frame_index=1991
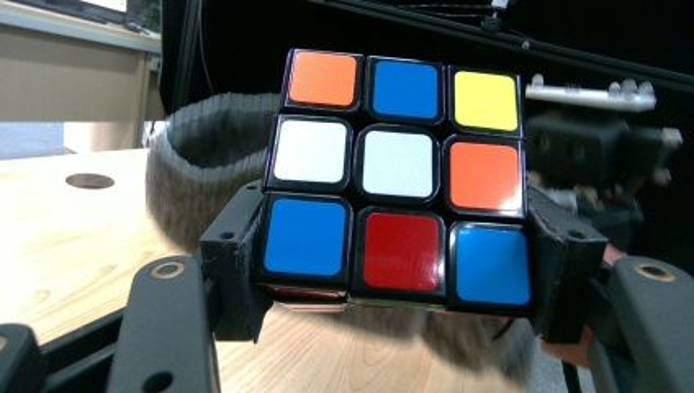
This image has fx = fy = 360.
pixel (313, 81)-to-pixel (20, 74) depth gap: 1.19 m
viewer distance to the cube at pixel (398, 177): 0.09 m
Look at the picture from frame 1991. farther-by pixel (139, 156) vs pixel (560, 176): 0.35 m
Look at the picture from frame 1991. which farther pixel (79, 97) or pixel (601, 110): pixel (79, 97)
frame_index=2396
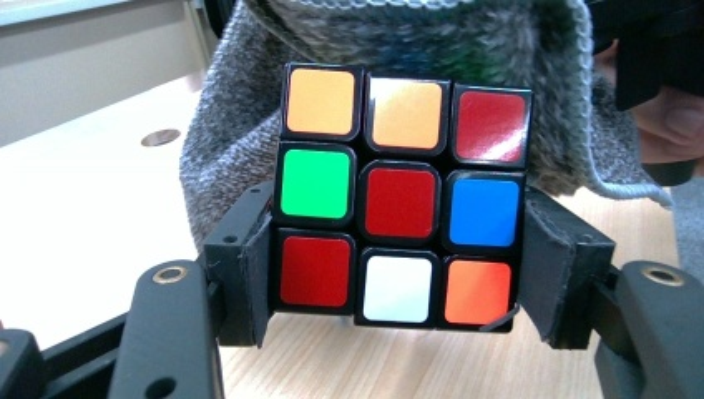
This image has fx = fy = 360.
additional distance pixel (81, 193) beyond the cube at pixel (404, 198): 0.27 m
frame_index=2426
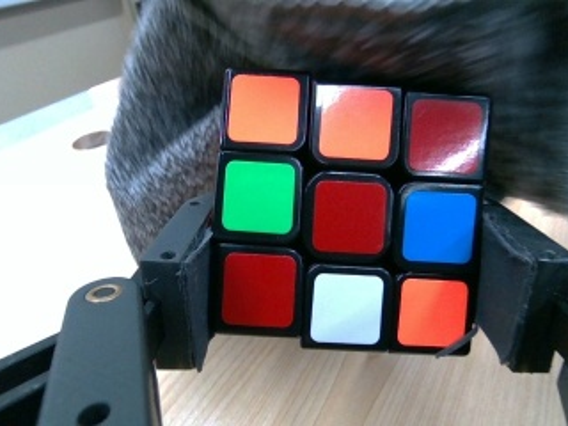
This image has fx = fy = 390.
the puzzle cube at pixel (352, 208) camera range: 0.08 m
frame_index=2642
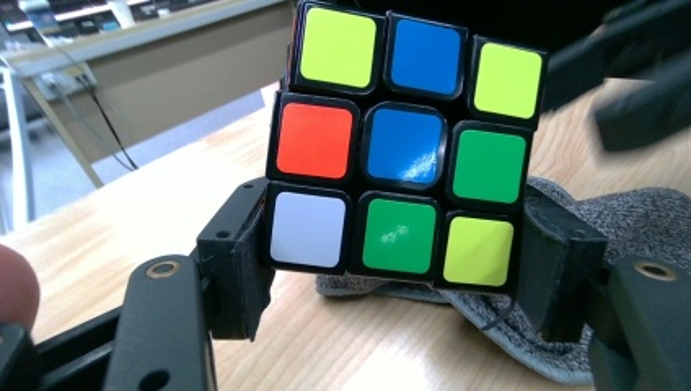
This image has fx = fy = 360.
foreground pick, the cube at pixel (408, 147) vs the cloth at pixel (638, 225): the cube
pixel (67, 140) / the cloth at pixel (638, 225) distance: 1.63 m
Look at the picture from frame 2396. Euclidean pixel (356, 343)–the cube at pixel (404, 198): 0.15 m
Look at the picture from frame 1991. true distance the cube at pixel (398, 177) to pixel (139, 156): 0.56 m
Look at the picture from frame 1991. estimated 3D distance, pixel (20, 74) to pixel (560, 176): 1.75 m
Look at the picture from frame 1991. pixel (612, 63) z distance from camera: 0.98 m
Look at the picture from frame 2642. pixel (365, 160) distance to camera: 0.09 m
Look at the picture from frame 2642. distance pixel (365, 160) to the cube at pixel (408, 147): 0.01 m
